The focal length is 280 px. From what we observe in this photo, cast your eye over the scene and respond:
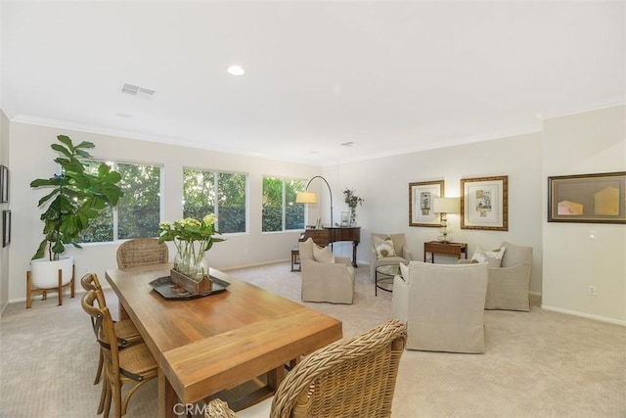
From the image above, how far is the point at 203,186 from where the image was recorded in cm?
588

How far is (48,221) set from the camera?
381 centimetres

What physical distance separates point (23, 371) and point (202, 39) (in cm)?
305

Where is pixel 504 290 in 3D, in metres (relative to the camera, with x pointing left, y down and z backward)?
(-2.52, 1.07, -3.75)

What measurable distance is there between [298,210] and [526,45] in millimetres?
5846

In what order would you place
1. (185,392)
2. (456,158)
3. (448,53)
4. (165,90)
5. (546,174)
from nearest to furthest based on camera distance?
(185,392) → (448,53) → (165,90) → (546,174) → (456,158)

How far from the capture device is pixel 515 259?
12.7ft

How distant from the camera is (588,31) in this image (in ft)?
6.86

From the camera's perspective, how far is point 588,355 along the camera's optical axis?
2596 millimetres

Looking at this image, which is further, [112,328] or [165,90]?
[165,90]

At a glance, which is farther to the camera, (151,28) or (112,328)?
(151,28)

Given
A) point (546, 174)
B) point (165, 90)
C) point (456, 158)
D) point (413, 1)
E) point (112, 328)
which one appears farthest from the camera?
point (456, 158)

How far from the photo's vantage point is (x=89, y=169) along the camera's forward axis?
4.61m

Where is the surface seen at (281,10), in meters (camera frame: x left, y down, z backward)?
(0.21, -1.30, -1.86)

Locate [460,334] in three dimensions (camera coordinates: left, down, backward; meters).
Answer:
(-1.35, 1.15, -2.61)

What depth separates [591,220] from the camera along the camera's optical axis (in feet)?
11.4

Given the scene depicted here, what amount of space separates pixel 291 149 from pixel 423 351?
180 inches

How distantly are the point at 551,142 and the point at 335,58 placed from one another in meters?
3.28

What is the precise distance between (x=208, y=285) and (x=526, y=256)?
13.0 ft

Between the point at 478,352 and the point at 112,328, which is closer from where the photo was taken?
the point at 112,328

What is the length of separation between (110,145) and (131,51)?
2.97m

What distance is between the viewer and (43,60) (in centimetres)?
248

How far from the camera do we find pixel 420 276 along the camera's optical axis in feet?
8.54
